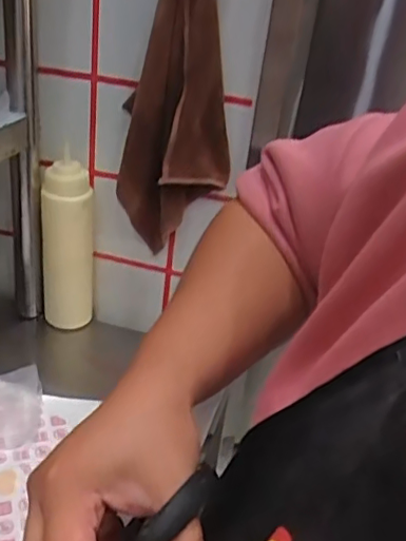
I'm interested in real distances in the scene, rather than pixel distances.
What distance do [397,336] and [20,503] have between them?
45.4 centimetres

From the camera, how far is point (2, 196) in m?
0.833

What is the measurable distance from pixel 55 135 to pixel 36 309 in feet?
0.820

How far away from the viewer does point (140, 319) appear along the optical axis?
90.4 cm

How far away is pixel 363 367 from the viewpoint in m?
0.260

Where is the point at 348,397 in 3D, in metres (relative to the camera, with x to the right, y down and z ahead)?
(0.059, 0.052, 0.256)

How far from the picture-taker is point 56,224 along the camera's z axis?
801 millimetres

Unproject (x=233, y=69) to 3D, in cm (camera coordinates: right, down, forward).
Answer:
(3.2, -22.0, 69.6)

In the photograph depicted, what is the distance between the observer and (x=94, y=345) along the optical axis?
0.859 metres

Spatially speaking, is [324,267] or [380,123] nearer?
[324,267]

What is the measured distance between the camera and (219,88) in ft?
2.288

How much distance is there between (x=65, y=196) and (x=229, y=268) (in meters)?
0.459

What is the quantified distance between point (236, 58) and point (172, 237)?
23.1 centimetres

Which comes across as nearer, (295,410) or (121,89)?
(295,410)

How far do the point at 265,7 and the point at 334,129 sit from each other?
34.6 centimetres

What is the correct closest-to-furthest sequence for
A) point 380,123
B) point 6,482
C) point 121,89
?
point 380,123 < point 6,482 < point 121,89

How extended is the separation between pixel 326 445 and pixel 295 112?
54.4cm

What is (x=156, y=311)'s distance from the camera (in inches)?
36.05

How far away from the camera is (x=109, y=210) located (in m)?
0.828

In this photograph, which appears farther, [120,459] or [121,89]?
[121,89]

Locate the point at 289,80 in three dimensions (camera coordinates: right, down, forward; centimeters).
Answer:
(9.3, -20.7, 70.1)

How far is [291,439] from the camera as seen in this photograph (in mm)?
277

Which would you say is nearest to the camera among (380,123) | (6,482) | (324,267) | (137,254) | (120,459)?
(120,459)
